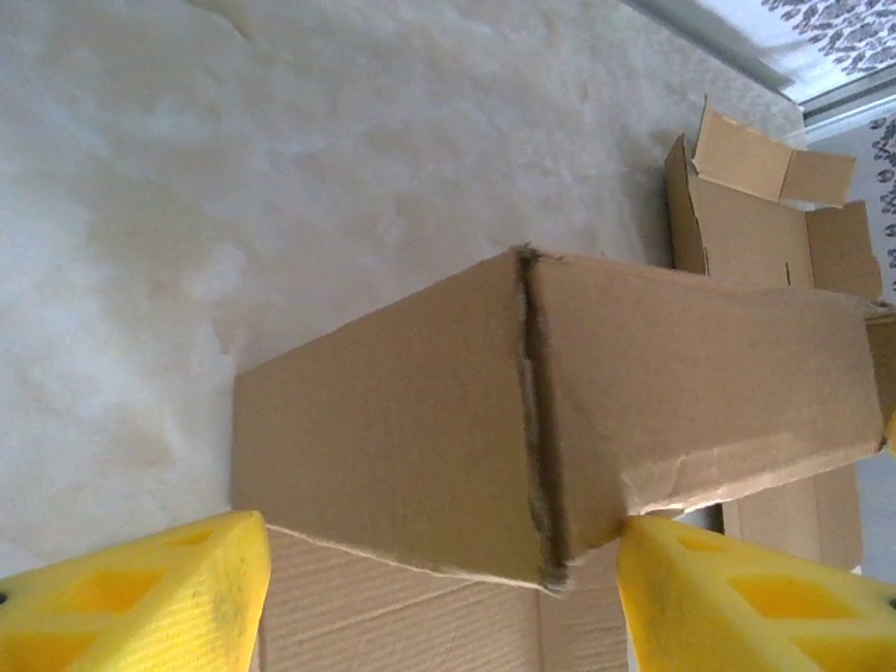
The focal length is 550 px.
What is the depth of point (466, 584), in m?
0.256
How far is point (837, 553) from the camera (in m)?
0.497
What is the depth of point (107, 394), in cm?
17.9
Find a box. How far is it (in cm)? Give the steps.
Pixel: (480, 427)
Edges: (533, 585), (580, 257)
Apparent span = √((580 - 533)² + (585 - 257)²) = 331 px
Actual span ≈ 5.5 cm
Distance = focal length · actual span / apparent span = 550 · 5.5 / 331 = 9.1 cm
